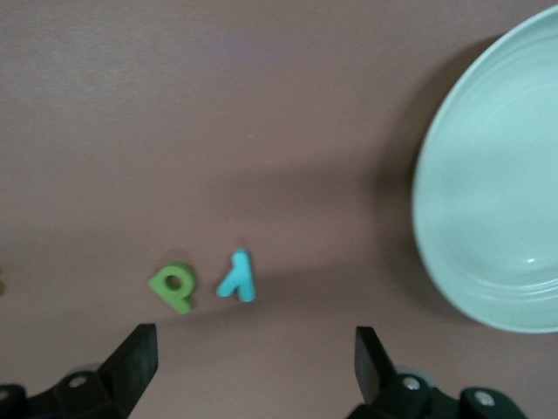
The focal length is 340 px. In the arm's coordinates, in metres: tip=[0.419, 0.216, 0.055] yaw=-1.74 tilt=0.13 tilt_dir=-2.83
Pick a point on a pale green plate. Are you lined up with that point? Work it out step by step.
Pale green plate: pixel (485, 188)
Spot straight below the gripper: (257, 277)
Gap right in the picture ~ 0.146 m
Gap up in the picture ~ 0.058 m
Picture right, in the arm's axes = (cos(yaw), sin(yaw)) = (cos(-1.74), sin(-1.74)) = (-0.168, -0.986)
Picture up, in the arm's axes = (-sin(yaw), cos(yaw)) = (0.986, -0.168)
Move = gap right * picture right + gap up * picture up = 0.146 * (-0.168, -0.986) + 0.058 * (0.986, -0.168) = (0.033, -0.154) m
New position = tip + move = (0.419, 0.216) + (0.033, -0.154) = (0.452, 0.062) m
Distance to move = sqrt(0.033**2 + (-0.154)**2) = 0.157 m
Lined up (within 0.02 m)? 0.157 >= 0.02, so no
